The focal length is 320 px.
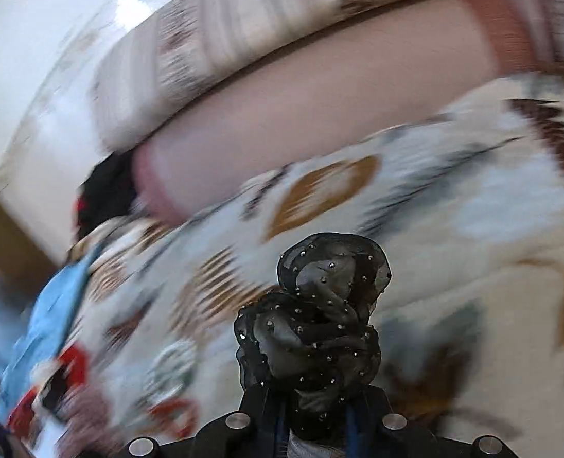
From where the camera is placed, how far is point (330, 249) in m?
0.10

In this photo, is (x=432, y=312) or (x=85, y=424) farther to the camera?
(x=85, y=424)

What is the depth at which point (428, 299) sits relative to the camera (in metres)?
0.19

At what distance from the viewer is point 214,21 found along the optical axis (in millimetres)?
430

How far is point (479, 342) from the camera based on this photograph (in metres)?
0.15

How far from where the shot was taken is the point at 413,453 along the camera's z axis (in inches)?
2.07

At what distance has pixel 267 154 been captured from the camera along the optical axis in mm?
525

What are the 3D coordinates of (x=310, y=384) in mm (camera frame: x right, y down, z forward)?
(8, 44, 82)

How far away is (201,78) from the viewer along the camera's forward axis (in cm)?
45.0

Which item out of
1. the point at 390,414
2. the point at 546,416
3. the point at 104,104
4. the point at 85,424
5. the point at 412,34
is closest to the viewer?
the point at 390,414

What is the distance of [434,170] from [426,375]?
0.21 meters

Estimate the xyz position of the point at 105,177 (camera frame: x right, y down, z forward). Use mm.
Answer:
(-492, -158, 781)

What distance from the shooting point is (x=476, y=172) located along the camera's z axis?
0.25 metres

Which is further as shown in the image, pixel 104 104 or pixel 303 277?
pixel 104 104

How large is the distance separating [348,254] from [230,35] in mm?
448

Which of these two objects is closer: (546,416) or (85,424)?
(546,416)

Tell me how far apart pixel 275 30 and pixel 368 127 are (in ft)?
0.68

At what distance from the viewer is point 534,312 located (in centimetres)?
13.6

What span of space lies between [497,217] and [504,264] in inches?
1.84

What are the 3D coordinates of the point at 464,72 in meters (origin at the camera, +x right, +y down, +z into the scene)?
(0.264, -0.250, 0.379)

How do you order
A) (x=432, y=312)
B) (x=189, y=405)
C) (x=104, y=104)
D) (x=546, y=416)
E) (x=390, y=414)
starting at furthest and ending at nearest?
(x=104, y=104)
(x=189, y=405)
(x=432, y=312)
(x=546, y=416)
(x=390, y=414)

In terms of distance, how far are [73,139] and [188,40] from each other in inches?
28.02

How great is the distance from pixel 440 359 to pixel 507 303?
2.16 inches
